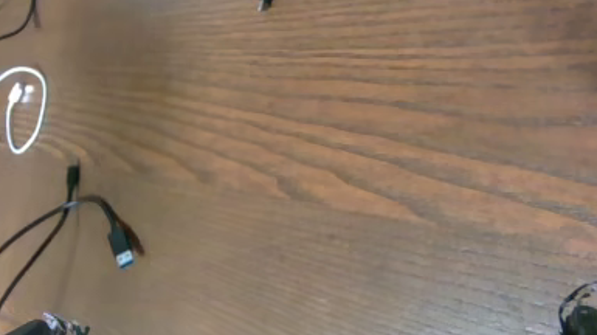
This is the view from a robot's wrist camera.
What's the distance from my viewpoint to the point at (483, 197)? 9.1 inches.
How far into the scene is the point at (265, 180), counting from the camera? 12.7 inches.
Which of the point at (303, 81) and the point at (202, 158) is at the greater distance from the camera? The point at (202, 158).
